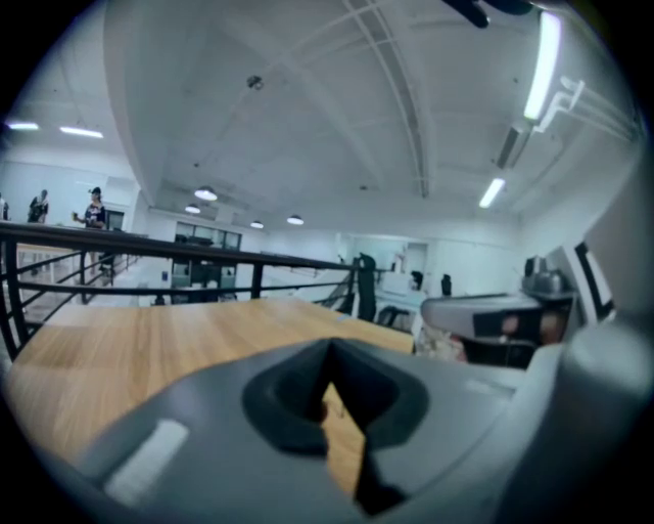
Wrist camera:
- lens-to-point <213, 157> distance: 280cm
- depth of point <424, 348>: 183cm
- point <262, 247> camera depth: 592cm
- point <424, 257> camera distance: 436cm
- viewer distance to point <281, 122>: 217cm
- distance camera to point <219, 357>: 30cm
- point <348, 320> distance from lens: 72cm
